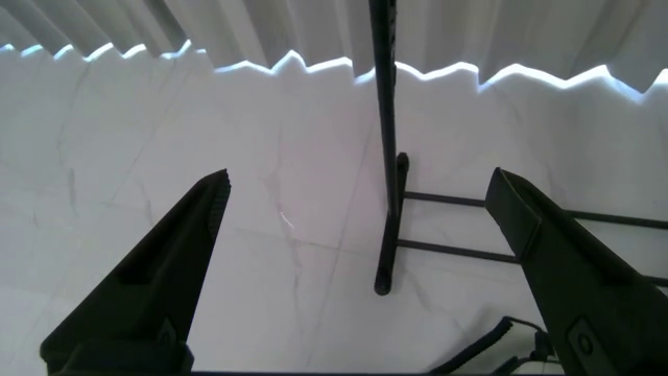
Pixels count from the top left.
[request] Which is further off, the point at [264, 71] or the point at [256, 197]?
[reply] point at [264, 71]
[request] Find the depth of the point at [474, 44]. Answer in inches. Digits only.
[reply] 42.1
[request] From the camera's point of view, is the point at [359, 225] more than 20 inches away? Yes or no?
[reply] yes
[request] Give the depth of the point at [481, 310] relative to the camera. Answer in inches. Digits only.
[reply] 30.6
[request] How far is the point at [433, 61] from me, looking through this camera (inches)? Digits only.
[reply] 44.6
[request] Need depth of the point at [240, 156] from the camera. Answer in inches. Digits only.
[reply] 43.5
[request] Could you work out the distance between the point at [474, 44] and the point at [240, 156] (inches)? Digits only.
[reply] 32.4
